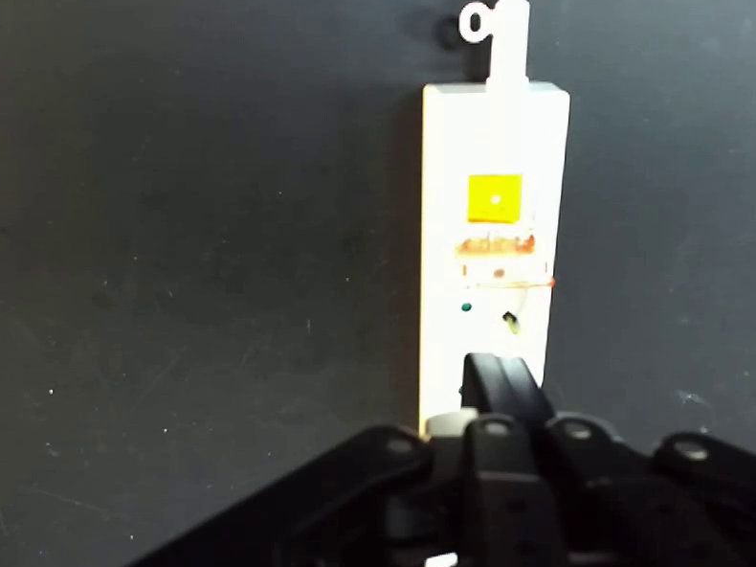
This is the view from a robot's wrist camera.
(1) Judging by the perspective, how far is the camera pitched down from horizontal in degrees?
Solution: 67°.
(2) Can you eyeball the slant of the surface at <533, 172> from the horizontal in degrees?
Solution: 6°.
